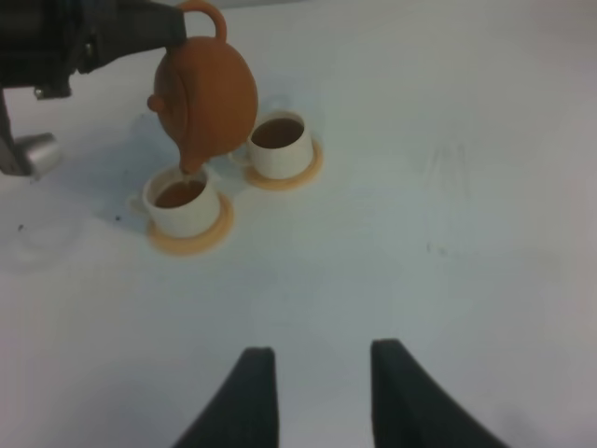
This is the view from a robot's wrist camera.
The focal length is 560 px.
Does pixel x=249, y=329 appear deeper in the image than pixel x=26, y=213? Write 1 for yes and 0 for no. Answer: 0
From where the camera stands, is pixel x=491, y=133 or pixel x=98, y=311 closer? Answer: pixel x=98, y=311
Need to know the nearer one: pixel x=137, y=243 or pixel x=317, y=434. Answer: pixel x=317, y=434
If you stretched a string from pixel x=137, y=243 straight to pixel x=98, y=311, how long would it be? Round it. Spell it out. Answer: seven centimetres
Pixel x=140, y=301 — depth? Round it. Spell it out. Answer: forty-three centimetres
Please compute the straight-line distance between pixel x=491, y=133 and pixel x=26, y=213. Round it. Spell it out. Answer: forty-two centimetres
